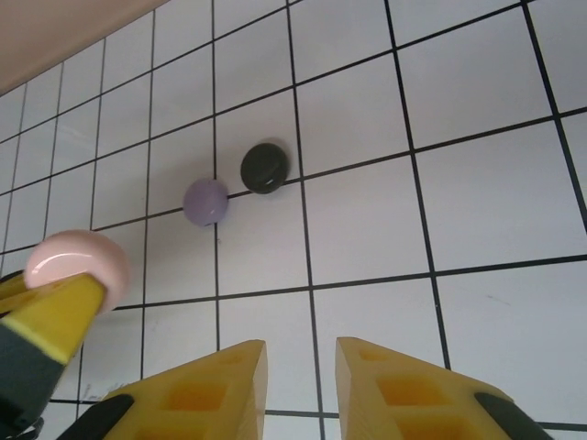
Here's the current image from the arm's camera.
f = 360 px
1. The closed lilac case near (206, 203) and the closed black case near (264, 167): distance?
From the closed lilac case near (206, 203) to the closed black case near (264, 167) it is 7.1 cm.
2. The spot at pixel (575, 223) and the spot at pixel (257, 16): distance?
From the spot at pixel (575, 223) to the spot at pixel (257, 16) it is 36.5 cm.
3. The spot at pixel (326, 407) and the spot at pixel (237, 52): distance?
From the spot at pixel (326, 407) to the spot at pixel (237, 52) it is 37.1 cm.
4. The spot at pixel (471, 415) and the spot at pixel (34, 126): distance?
From the spot at pixel (471, 415) to the spot at pixel (34, 126) it is 71.3 cm.
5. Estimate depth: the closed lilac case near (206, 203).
The closed lilac case near (206, 203) appears at a camera distance of 35.8 cm.
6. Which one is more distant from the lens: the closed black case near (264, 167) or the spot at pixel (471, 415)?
Given the closed black case near (264, 167) and the spot at pixel (471, 415), the farther one from the lens is the closed black case near (264, 167).
